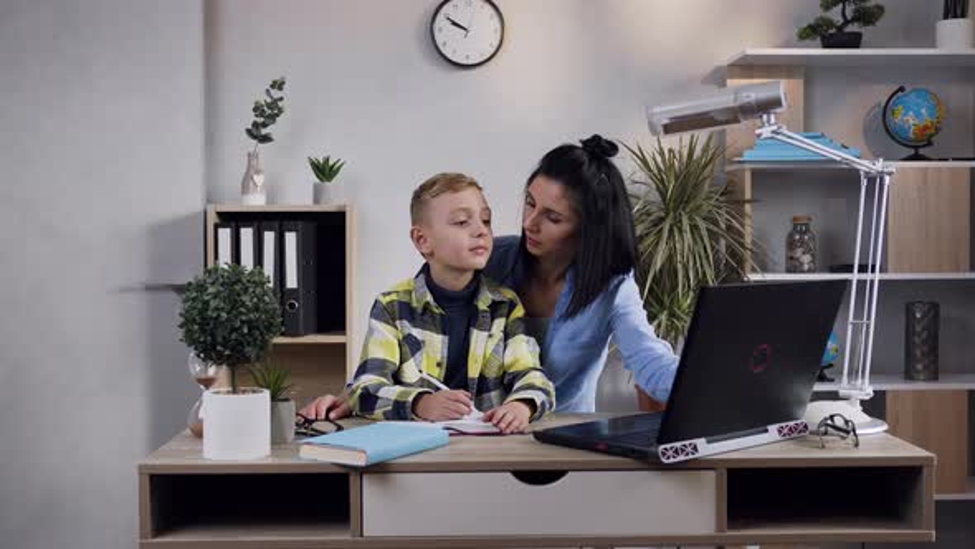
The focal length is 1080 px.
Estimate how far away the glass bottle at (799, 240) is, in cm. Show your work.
Opposite edges: (801, 214), (801, 272)
Actual size ≈ 20.1 cm
Size in pixels = 272 - 214 = 58 px
Depth = focal length * actual size / size in pixels = 1080 * 20.1 / 58 = 374.3 cm
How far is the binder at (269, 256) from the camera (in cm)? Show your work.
Opposite edges: (273, 221), (276, 291)
Actual size ≈ 23.2 cm
Size in pixels = sqrt((276 - 273)^2 + (291 - 221)^2) = 70 px
Depth = focal length * actual size / size in pixels = 1080 * 23.2 / 70 = 357.9 cm
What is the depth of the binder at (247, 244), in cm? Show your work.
Opposite edges: (248, 224), (248, 268)
Actual size ≈ 14.6 cm
Size in pixels = 268 - 224 = 44 px
Depth = focal length * actual size / size in pixels = 1080 * 14.6 / 44 = 358.4 cm
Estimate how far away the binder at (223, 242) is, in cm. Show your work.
Opposite edges: (224, 225), (223, 264)
Actual size ≈ 13.0 cm
Size in pixels = sqrt((224 - 223)^2 + (264 - 225)^2) = 39 px
Depth = focal length * actual size / size in pixels = 1080 * 13.0 / 39 = 360.0 cm
